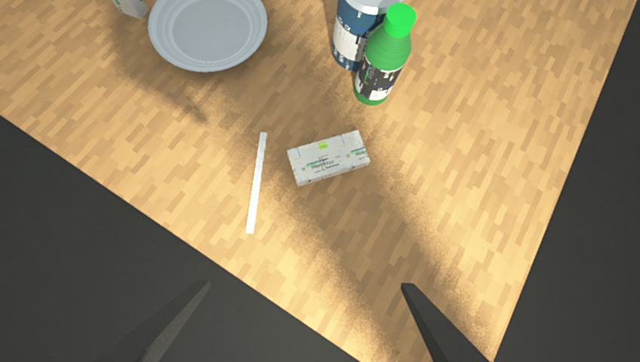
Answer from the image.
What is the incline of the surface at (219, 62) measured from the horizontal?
around 26 degrees
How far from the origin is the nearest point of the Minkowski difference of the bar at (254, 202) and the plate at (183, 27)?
around 9.9cm
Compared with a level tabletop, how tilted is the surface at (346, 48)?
around 90 degrees
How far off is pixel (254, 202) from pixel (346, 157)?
around 12.8cm
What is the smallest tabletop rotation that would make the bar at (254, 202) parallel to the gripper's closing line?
around 86 degrees
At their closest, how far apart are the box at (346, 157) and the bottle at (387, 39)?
around 5.1cm
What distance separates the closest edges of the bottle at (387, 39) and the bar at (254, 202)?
around 13.7cm
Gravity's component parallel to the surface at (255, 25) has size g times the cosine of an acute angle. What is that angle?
around 63 degrees
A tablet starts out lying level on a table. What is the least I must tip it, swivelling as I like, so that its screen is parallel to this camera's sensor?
around 15 degrees
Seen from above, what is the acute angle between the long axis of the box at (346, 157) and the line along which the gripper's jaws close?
around 19 degrees
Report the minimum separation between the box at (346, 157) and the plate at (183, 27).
around 14.2cm
